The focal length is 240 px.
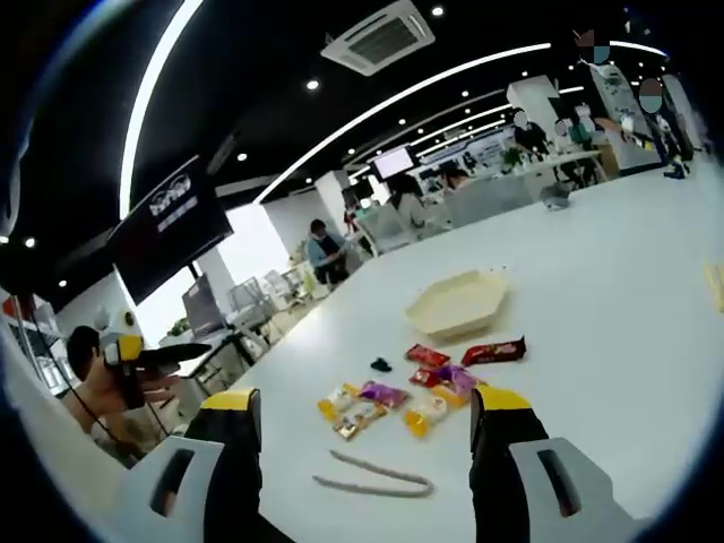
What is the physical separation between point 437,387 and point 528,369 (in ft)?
0.411

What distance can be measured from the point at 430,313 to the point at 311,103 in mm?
3458

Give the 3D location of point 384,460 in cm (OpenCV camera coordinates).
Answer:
(2.0, 20.8, 21.9)

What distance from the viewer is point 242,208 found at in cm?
463.5

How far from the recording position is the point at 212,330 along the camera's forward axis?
2.691 feet

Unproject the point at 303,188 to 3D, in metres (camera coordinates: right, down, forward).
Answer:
(-1.634, -2.413, 5.800)

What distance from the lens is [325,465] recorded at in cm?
24.1

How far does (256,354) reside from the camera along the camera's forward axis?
8.772 feet

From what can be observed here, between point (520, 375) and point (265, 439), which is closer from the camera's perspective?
point (520, 375)

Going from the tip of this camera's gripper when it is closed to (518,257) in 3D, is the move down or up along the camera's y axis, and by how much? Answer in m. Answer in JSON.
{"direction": "up", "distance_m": 0.113}

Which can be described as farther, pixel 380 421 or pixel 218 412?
pixel 380 421

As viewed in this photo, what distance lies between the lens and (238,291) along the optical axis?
9.371ft

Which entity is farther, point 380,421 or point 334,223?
point 334,223

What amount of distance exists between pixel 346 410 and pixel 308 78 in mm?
3157

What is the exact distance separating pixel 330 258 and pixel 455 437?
100.48 inches

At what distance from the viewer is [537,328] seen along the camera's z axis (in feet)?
0.925

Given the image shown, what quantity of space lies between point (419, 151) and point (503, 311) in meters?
6.011

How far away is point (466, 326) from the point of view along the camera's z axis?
351mm

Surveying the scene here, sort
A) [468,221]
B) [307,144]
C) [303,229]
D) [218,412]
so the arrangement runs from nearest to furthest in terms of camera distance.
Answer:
[218,412]
[468,221]
[307,144]
[303,229]

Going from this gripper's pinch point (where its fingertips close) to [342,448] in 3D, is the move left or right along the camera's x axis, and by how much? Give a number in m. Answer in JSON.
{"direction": "left", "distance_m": 0.043}

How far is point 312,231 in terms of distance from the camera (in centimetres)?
269.9

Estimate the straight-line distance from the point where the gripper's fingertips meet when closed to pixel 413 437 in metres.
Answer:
0.174

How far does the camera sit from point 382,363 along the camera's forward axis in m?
0.400

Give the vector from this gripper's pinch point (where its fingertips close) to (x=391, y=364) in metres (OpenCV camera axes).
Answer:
(0.033, 0.090, 0.266)

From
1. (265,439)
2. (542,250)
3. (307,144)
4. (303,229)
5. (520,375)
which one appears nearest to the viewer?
(520,375)

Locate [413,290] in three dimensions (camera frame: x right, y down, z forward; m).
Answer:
(0.130, 0.026, 0.655)

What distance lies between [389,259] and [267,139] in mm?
3412
